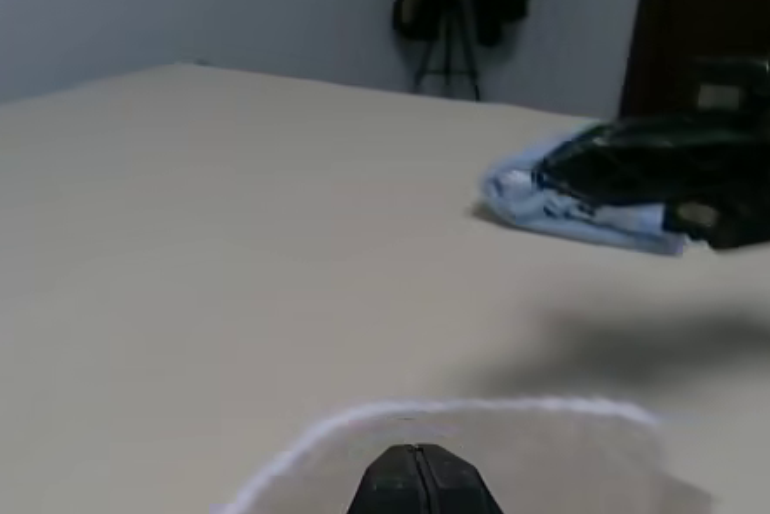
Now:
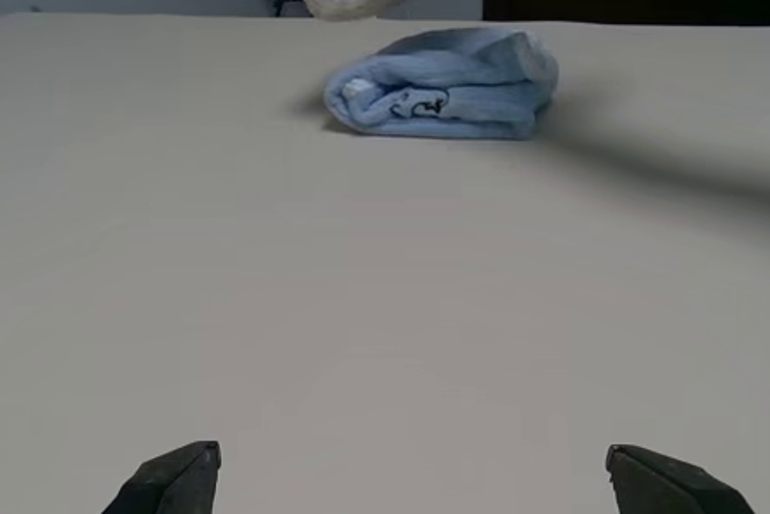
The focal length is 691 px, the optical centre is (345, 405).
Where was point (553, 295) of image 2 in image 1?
[711, 443]
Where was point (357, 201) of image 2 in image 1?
[502, 300]
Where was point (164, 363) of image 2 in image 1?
[293, 453]
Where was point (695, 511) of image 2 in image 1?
on the gripper
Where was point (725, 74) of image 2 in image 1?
out of view
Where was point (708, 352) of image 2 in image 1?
out of view
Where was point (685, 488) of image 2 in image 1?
on the gripper
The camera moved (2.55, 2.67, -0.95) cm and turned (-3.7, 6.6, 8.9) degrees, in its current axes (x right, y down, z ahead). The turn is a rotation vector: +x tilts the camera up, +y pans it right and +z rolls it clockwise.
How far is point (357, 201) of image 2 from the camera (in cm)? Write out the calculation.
Match in image 1: (502, 300)
Lens distortion: small
Without the rotation = (502, 300) rotated by (3.7, -6.6, -8.9) degrees = (400, 239)
Shift in x = 400 − 357 = 43 px
Pixels from centre = 400 − 345 = 55 px
Depth = (focal length × move right − pixels from centre × move ahead) ÷ shift = (691 × 2.55 − 55 × (-0.95)) ÷ 43 = (1762.05 − (-52.25)) ÷ 43 = 1814.3 ÷ 43 = 42.2 cm
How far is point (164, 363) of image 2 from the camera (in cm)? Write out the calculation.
Match in image 1: (293, 453)
Lens distortion: small
Without the rotation = (293, 453) rotated by (3.7, -6.6, -8.9) degrees = (217, 423)
Shift in y = 423 − 363 = 60 px
Pixels from centre = 423 − 405 = 18 px
Depth = (focal length × move down − pixels from centre × move ahead) ÷ shift = (691 × 2.67 − 18 × (-0.95)) ÷ 60 = (1844.97 − (-17.1)) ÷ 60 = 1862.07 ÷ 60 = 31.0 cm
